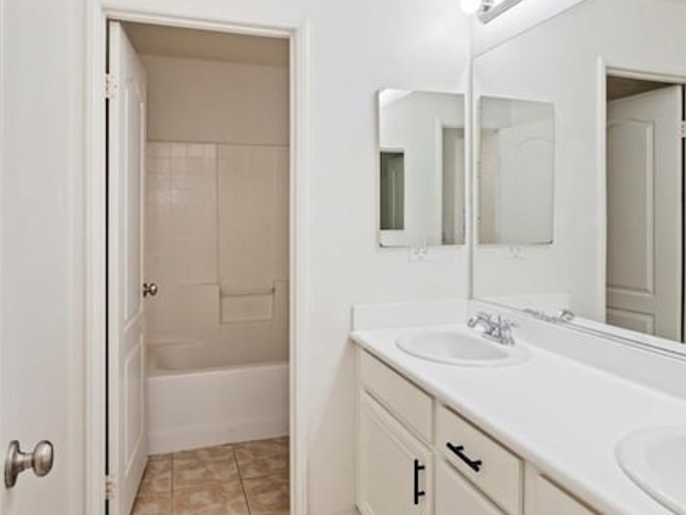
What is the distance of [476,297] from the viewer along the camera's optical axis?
215 cm

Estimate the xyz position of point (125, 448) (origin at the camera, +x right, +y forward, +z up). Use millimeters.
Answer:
(-897, 1970, -783)

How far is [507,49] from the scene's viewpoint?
76.0 inches

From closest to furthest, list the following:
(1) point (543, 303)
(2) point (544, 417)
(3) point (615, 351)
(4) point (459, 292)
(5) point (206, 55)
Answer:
(2) point (544, 417) < (3) point (615, 351) < (1) point (543, 303) < (4) point (459, 292) < (5) point (206, 55)

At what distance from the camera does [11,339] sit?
0.74 m

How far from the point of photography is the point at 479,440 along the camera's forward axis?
1217 millimetres

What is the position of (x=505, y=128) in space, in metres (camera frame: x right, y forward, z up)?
(0.69, 2.02, 0.55)

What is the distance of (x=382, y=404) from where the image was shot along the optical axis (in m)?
1.77

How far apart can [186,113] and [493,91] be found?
213cm

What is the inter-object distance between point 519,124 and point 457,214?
0.46 m

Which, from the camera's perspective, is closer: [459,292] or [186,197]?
[459,292]

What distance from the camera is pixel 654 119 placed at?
1.41 meters

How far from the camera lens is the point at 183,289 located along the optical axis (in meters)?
3.33

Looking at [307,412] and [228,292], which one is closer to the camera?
[307,412]

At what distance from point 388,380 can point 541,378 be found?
0.50m

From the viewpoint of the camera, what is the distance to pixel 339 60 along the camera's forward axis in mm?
1919

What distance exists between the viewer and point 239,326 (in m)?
3.47

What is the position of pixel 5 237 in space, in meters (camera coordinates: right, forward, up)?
(-0.51, 0.71, 0.03)

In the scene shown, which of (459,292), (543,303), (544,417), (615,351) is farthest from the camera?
(459,292)

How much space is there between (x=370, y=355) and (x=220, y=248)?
1.88 m

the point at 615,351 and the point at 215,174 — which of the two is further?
the point at 215,174

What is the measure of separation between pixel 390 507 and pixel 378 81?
1.64m

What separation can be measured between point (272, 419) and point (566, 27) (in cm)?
246
